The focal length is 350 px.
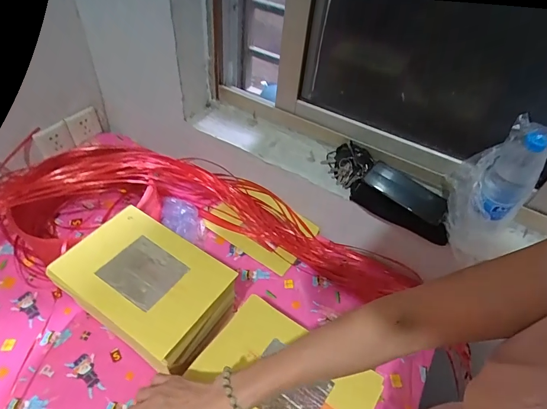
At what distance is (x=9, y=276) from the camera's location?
69.4 cm

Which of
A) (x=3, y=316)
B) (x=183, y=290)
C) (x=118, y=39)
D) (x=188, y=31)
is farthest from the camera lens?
(x=118, y=39)

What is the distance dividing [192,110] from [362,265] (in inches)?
21.66

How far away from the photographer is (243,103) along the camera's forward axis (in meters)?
0.888

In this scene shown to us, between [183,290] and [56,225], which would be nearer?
[183,290]

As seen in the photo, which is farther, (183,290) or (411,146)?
(411,146)

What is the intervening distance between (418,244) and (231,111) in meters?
0.549

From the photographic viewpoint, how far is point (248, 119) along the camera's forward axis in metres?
0.897

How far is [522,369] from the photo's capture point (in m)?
0.263

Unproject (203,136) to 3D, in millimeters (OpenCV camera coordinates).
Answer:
(-172, -167, 869)

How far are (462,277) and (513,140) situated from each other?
326 millimetres

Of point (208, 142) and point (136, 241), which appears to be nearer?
point (136, 241)

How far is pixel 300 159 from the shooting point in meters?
0.802

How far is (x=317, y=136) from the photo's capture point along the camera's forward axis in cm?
80.1

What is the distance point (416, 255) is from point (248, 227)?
1.219ft

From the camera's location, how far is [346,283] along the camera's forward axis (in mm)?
719

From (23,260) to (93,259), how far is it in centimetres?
29.6

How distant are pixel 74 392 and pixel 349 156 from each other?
64.9cm

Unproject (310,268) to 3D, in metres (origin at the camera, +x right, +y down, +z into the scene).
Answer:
(0.078, 0.136, 0.750)

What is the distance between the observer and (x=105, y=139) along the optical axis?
39.69 inches

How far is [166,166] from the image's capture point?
0.776 metres

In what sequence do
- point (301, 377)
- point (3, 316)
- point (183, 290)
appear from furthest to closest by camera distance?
point (3, 316) > point (183, 290) > point (301, 377)

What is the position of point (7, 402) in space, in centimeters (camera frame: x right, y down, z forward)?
(-41.3, 30.8, 55.2)
